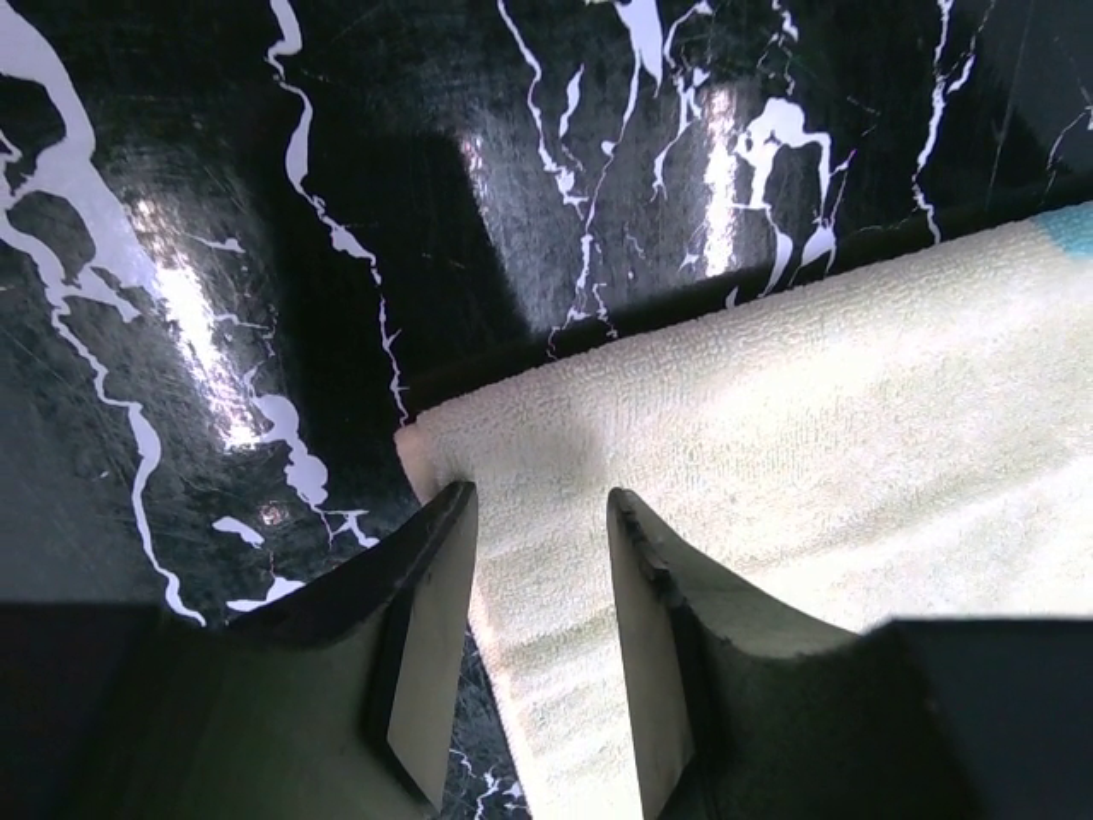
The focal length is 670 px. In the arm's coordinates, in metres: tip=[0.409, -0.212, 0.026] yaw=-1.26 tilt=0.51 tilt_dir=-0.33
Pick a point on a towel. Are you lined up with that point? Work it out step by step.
Towel: pixel (866, 436)
Where the gripper would land: (528, 481)
Gap right in the picture: about 0.094 m
Gap up in the picture: about 0.000 m
Picture right, in the arm's axes = (cos(yaw), sin(yaw)) = (cos(-1.26), sin(-1.26)) = (0.306, -0.952)
Picture up, in the arm's axes = (-sin(yaw), cos(yaw)) = (0.952, 0.306)
Move = gap right * picture right + gap up * picture up = 0.094 * (0.306, -0.952) + 0.000 * (0.952, 0.306) = (0.029, -0.089) m
Goal = tip + move = (0.409, -0.212) + (0.029, -0.089) = (0.438, -0.301) m
Distance to move = sqrt(0.029^2 + (-0.089)^2) = 0.094 m
Lined up (within 0.02 m)? 0.094 >= 0.02, so no
